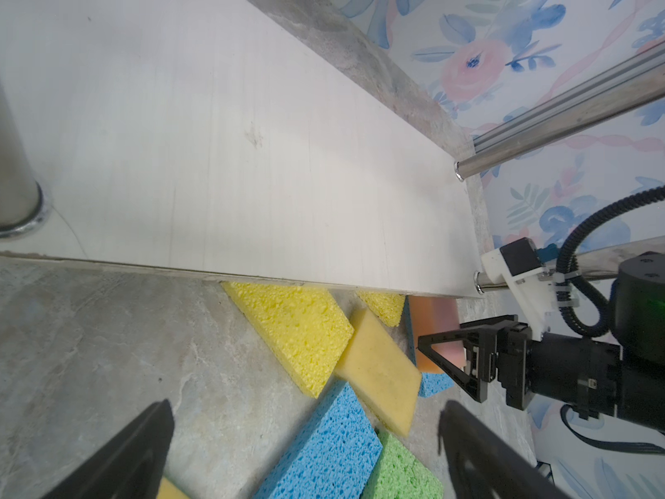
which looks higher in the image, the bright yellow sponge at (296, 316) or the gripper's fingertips the bright yellow sponge at (296, 316)
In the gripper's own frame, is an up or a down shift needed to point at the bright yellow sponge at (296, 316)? down
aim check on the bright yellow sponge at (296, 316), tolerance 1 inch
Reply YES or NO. NO
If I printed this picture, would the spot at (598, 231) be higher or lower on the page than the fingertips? higher
